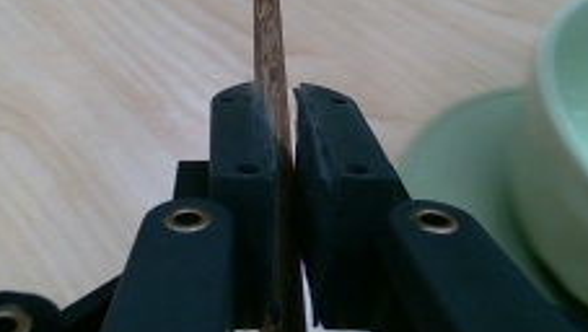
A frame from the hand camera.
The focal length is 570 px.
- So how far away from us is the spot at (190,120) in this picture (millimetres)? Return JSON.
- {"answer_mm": 223}
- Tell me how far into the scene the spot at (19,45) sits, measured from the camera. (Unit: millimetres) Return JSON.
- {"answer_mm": 237}
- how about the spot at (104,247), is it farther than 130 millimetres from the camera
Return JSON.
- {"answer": true}
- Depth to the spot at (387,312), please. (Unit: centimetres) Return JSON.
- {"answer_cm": 8.0}
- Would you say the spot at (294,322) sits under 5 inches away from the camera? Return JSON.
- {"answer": true}
